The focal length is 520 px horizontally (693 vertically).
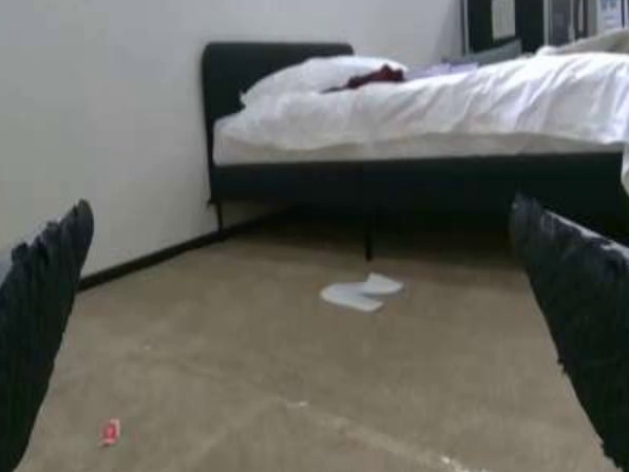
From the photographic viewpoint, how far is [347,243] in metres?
2.56

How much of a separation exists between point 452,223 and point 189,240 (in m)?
1.35

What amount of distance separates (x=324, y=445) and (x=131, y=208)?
1695mm

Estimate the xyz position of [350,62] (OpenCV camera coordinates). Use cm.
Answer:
(20.0, -74.2, 296.6)

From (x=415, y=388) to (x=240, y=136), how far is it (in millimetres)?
1649

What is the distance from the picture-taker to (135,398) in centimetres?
132.2

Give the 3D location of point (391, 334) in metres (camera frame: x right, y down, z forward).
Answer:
(0.219, 0.215, 1.545)

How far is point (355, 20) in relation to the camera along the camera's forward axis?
3.81 meters

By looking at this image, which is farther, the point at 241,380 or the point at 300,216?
the point at 300,216

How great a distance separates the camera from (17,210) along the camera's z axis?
2035mm

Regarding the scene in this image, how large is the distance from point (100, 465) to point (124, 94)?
1662 millimetres

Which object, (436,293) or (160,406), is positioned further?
(436,293)

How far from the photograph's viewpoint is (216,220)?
9.372 feet

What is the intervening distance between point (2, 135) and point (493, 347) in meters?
1.91

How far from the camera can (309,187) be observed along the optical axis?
242.1cm

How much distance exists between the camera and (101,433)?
1183 mm

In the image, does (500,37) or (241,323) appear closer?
(241,323)

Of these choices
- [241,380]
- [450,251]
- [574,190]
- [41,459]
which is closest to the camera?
[41,459]

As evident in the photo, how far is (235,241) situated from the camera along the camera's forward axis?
2840 millimetres

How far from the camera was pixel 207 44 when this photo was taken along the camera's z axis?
9.128 ft

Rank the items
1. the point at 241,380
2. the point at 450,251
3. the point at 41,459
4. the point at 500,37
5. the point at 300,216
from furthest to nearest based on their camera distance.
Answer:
the point at 500,37 > the point at 300,216 > the point at 450,251 > the point at 241,380 > the point at 41,459

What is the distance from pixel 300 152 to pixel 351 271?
1.716 ft

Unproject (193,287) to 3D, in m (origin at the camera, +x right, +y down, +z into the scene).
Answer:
(-0.513, 0.164, 2.146)
